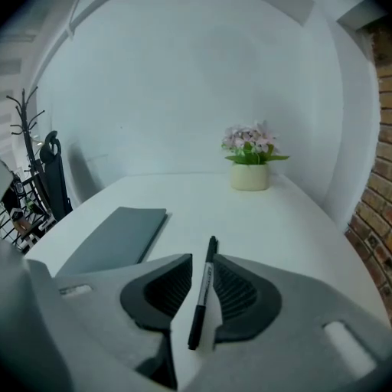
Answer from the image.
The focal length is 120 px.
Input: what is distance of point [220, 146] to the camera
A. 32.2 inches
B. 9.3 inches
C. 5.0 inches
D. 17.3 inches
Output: D.
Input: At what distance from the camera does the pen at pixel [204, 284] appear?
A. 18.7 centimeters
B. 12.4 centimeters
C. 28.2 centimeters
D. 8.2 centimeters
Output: B.
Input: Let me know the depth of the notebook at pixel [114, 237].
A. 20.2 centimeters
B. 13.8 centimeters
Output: A.
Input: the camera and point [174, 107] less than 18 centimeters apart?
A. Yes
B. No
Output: B.
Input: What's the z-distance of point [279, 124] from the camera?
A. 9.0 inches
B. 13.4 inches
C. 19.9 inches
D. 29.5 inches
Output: B.
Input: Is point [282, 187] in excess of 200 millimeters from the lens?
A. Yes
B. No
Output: A.
